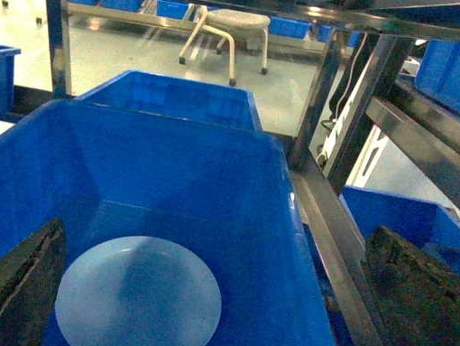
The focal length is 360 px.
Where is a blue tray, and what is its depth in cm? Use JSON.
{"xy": [136, 90], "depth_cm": 96.9}
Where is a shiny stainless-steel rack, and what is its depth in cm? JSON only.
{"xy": [395, 98], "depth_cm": 77.9}
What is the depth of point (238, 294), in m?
0.464
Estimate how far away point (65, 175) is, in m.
0.560
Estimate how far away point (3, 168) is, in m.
0.398
